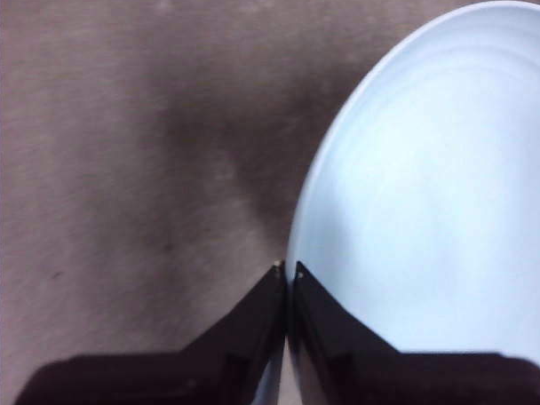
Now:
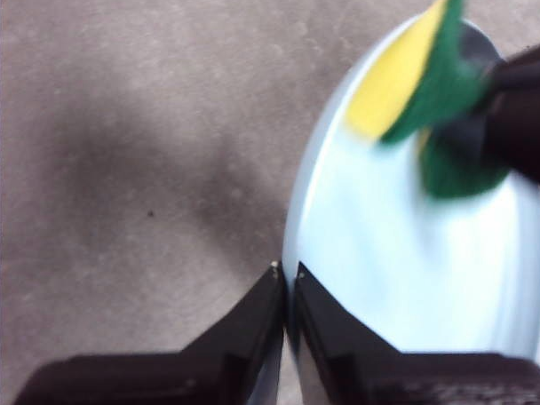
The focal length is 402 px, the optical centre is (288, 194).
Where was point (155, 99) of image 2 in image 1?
hidden
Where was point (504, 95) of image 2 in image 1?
out of view
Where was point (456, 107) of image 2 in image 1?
out of view
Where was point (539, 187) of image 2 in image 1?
out of view
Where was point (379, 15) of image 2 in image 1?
out of view
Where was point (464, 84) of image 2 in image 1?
out of view
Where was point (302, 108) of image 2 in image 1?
hidden
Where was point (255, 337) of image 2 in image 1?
on the gripper
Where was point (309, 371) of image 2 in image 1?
on the gripper
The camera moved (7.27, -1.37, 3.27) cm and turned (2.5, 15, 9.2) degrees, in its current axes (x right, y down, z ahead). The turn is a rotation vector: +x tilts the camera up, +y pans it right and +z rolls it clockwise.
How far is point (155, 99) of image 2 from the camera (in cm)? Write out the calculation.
In image 1: hidden, so can't triangulate
Estimated depth ≈ 31.3 cm
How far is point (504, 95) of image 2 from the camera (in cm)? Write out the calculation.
In image 1: out of view, so can't triangulate
Estimated depth ≈ 16.7 cm
